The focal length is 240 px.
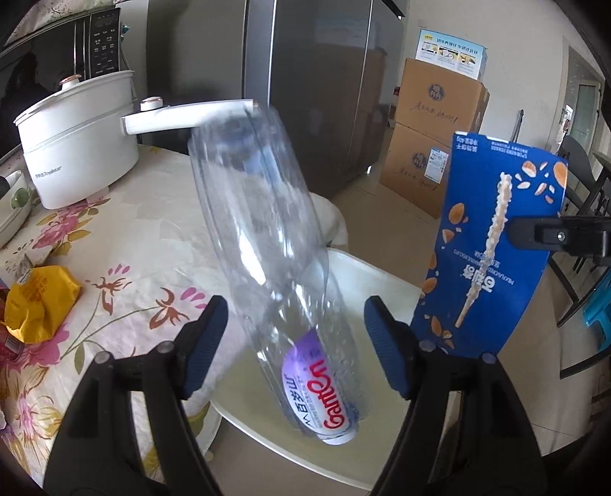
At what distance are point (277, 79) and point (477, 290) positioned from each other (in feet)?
1.372

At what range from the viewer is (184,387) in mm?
59

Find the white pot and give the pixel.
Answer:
(80, 140)

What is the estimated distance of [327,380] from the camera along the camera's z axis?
0.092 meters

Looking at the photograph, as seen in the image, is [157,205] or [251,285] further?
[157,205]

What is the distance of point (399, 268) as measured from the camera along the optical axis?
62.7 cm

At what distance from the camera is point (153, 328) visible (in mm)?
138

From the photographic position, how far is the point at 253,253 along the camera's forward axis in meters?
0.099

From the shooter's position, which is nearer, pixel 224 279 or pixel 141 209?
pixel 224 279

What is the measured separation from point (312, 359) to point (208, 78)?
0.554 meters

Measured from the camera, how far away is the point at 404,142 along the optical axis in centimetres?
82.9

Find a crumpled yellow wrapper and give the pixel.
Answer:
(37, 304)

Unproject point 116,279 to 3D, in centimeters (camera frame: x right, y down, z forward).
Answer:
(-16.0, 3.6, 16.4)

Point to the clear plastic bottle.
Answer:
(267, 243)

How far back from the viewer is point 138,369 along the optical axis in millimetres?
61

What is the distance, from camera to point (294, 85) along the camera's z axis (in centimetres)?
38.2

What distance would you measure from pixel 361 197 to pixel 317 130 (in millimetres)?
431

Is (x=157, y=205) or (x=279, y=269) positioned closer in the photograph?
(x=279, y=269)

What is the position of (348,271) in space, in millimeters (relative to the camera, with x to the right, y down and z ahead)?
(66, 38, 283)

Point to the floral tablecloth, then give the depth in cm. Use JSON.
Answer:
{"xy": [126, 243], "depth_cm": 19.8}

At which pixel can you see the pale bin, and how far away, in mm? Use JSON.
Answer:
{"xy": [382, 274], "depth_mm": 262}

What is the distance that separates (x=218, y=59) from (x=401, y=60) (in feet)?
3.212
